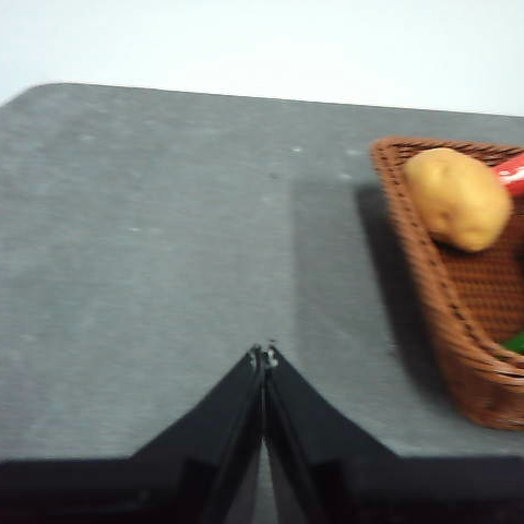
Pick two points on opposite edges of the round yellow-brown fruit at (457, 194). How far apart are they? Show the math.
True size ~ 8.7 cm
Edges: (429, 149), (488, 245)
Size in the image = sqrt((488 - 429)**2 + (245 - 149)**2) = 113 px
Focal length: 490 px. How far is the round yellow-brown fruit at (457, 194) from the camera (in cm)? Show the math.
Depth = focal length * true size / size in the image = 490 * 8.7 / 113 = 37.7 cm
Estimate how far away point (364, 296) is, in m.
0.351
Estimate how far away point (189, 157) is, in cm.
52.4
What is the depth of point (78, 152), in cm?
51.3
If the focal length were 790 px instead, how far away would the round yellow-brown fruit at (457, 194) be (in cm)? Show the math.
Depth = focal length * true size / size in the image = 790 * 8.7 / 113 = 60.8 cm
